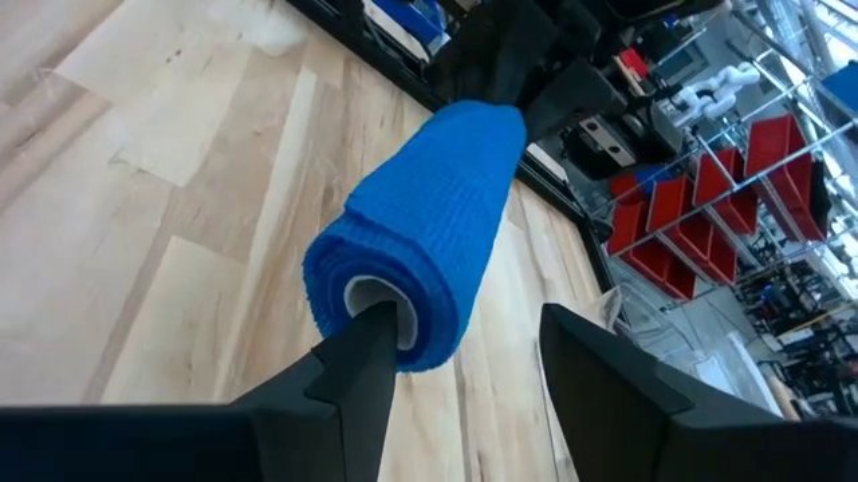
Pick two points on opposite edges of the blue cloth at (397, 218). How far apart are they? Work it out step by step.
Physical size ≈ 4.0 cm
Opposite edges: (346, 202), (490, 249)
Size in the image = sqrt((490 - 346)^2 + (249 - 202)^2) = 151 px
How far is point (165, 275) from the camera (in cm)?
22.8
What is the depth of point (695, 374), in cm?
40.3
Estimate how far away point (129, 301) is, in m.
0.209
